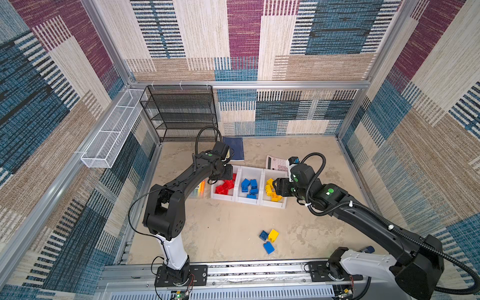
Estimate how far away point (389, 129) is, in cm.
84.8
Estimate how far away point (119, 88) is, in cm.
89.8
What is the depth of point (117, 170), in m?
0.867
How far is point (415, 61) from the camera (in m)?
0.711
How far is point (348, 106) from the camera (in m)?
1.104
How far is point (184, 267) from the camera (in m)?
0.658
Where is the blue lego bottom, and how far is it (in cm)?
(268, 247), 82.3 cm
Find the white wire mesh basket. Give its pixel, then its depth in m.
(102, 150), 0.719 m
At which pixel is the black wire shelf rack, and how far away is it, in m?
(179, 113), 1.112 m
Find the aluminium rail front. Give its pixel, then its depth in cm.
(282, 280), 74.1 cm
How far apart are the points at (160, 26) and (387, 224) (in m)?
1.013
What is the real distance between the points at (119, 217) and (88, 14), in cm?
82.5
